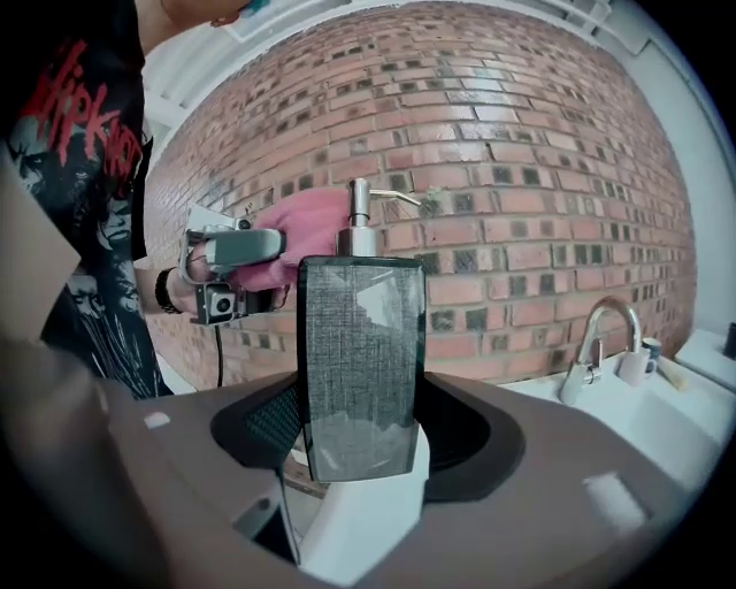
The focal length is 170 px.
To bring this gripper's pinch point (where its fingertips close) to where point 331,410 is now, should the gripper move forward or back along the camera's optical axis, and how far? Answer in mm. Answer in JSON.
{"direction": "back", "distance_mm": 35}

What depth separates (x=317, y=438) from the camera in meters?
0.068

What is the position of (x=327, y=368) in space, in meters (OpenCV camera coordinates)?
(-0.017, 0.036, 0.072)

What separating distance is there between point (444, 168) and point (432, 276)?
237mm

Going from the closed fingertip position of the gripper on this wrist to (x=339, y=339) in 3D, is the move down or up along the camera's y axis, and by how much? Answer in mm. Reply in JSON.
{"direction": "up", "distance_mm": 30}

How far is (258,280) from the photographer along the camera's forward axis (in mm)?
159

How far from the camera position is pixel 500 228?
0.292m

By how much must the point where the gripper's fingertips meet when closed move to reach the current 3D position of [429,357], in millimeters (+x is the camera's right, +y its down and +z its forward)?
(153, 104, 255)

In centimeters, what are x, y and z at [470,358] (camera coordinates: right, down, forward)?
(23.7, 15.8, 33.5)

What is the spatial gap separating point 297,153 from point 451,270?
507 mm

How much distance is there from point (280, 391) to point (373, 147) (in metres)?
0.471

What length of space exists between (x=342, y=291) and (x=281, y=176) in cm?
52.3

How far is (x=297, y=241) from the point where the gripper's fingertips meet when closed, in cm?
10.8

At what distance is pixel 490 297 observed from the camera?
1.026ft

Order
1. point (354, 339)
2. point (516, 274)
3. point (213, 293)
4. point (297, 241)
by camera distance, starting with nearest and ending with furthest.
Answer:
1. point (354, 339)
2. point (297, 241)
3. point (213, 293)
4. point (516, 274)

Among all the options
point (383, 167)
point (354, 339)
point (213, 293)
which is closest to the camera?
point (354, 339)

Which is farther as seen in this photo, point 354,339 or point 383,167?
point 383,167

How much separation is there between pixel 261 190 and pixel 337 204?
48.3 centimetres

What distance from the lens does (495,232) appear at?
296 mm

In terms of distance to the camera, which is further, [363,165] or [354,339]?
[363,165]

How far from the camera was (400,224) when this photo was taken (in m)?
0.350

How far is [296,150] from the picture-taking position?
1.305 feet

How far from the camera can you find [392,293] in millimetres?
76

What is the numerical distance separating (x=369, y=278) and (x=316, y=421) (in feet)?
0.241

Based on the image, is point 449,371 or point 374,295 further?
point 449,371

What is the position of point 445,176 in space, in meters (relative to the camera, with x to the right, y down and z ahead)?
(0.172, -0.236, 0.311)

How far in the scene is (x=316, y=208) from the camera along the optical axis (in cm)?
13.3
